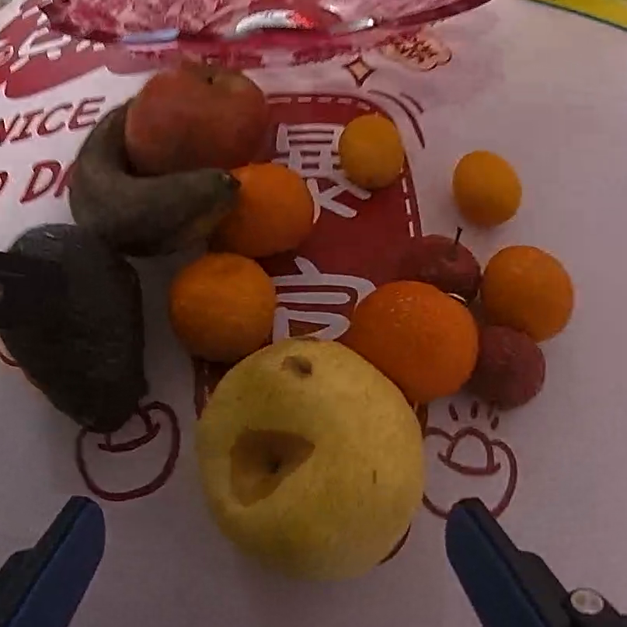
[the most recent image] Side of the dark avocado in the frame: left.
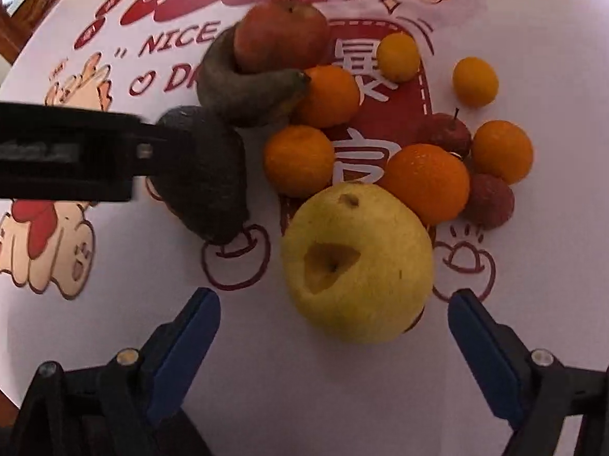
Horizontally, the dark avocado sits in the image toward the left.
